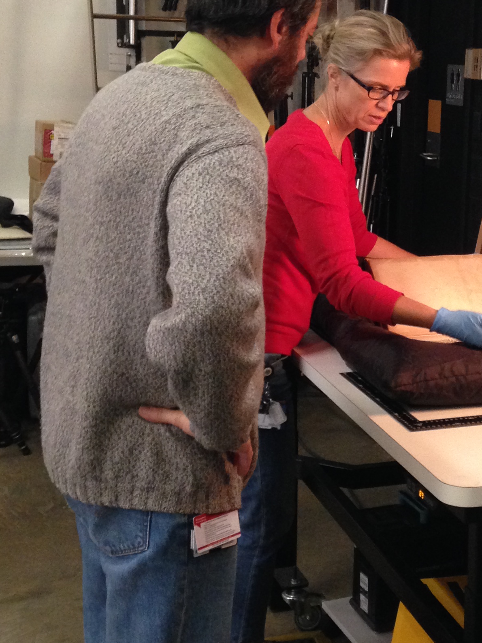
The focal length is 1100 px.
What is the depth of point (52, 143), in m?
4.703
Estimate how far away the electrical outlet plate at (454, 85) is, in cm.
508.2
